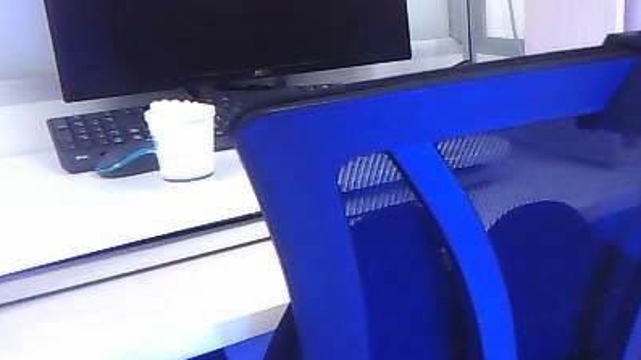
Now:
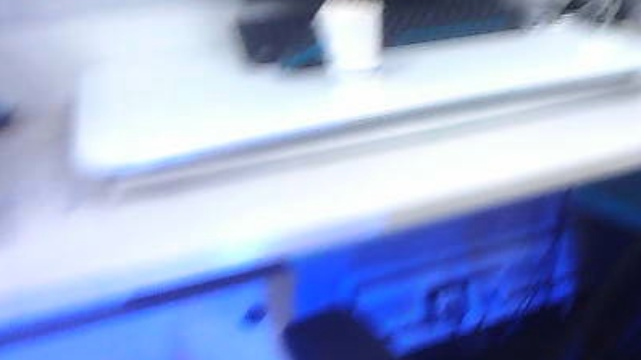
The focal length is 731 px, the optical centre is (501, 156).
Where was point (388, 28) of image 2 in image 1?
[220, 131]
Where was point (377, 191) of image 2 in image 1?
[208, 306]
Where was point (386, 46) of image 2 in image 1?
[218, 150]
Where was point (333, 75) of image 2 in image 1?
[158, 184]
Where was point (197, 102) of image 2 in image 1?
[2, 217]
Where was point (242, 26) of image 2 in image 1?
[58, 131]
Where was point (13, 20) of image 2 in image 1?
out of view
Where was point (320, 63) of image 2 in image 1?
[143, 172]
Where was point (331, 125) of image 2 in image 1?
[158, 236]
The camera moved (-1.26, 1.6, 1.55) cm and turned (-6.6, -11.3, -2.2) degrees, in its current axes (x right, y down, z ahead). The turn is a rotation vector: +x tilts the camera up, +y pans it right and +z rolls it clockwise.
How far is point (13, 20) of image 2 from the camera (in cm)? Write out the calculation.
Same point in image 1: out of view, so can't triangulate
Depth: about 102.2 cm
